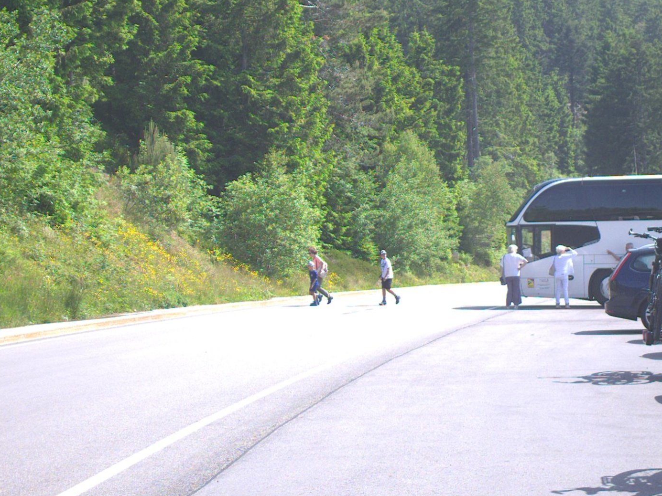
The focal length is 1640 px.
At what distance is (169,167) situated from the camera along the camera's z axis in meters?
59.2

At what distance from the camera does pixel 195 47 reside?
6735cm

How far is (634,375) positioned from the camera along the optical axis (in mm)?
17933

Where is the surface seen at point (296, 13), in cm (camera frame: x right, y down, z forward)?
(-147, -996, 6998)

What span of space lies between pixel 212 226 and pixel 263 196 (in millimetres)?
2546

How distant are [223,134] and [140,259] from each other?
24119mm

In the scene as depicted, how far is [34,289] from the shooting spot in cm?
3793

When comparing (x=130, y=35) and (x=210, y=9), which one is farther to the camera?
(x=210, y=9)

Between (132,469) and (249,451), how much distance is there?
108cm

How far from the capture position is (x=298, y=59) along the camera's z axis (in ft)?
252

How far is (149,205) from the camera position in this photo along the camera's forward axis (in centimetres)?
5673

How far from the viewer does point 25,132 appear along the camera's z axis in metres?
40.8

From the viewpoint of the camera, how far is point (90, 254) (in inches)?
1799

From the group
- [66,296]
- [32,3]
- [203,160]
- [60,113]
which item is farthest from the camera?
[203,160]

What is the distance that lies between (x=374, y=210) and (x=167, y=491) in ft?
229

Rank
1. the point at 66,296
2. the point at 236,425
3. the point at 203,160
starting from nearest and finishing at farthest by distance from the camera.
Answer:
the point at 236,425 → the point at 66,296 → the point at 203,160

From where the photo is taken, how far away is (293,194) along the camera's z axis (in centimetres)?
6328

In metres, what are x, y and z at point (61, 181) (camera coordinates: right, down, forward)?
(-7.73, -1.90, 47.07)

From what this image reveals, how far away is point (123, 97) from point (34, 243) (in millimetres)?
32621

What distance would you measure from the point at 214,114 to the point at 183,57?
775cm

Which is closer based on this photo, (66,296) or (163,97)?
(66,296)

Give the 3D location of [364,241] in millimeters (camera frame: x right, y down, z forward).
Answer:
(1628, -333, 79359)

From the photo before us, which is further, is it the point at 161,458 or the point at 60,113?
the point at 60,113
